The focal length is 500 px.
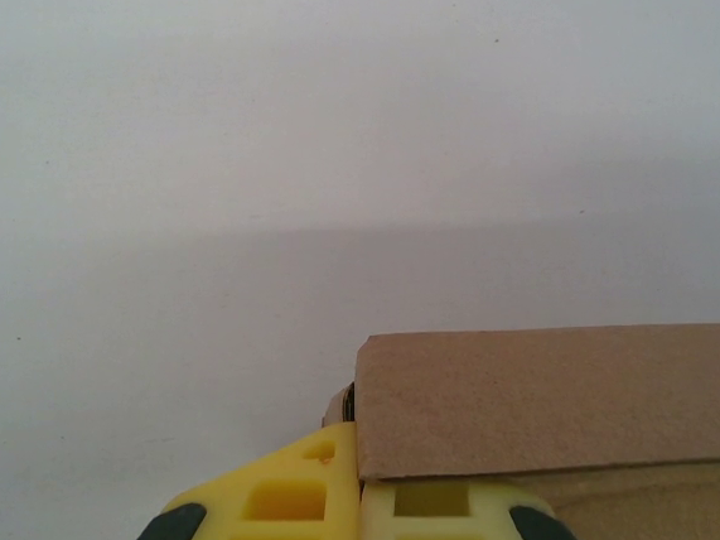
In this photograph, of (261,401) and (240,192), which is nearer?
(261,401)

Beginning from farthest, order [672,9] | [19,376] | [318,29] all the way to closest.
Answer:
[672,9] > [318,29] > [19,376]

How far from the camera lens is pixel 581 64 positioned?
25.4 cm

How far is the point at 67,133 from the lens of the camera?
0.214m

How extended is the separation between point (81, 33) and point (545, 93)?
0.227 m

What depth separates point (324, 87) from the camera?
234mm

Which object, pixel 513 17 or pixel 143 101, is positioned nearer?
pixel 143 101

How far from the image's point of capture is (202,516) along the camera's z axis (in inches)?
2.49

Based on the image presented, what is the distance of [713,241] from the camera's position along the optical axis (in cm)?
22.8

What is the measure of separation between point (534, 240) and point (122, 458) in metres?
0.187

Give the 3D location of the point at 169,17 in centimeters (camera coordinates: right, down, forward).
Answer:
(-9.3, -12.4, 23.9)

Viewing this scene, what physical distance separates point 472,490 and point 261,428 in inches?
5.09

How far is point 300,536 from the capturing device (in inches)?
2.42

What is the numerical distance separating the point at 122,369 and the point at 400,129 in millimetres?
157

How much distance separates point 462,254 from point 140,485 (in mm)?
153

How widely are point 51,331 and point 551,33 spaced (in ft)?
0.901

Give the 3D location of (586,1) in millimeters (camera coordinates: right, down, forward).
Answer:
(124, -147, 269)

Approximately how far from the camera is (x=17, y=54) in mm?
224

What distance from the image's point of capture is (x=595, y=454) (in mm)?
74

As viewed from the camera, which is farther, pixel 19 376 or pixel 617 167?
pixel 617 167

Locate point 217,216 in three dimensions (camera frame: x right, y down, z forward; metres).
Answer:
(-0.060, -0.023, 0.209)

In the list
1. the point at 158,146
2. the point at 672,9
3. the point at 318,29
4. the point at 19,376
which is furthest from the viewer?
the point at 672,9

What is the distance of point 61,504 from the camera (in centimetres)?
16.9
